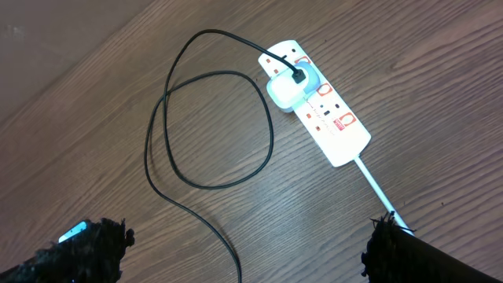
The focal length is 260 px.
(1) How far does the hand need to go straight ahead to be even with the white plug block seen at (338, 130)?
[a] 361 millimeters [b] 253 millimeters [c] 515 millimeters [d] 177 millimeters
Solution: b
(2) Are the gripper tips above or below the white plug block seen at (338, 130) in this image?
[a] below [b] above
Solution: a
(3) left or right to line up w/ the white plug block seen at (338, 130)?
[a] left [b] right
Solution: b
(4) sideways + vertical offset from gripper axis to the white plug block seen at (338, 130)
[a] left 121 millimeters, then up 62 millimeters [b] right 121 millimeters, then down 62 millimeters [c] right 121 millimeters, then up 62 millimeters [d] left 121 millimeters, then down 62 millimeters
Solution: b
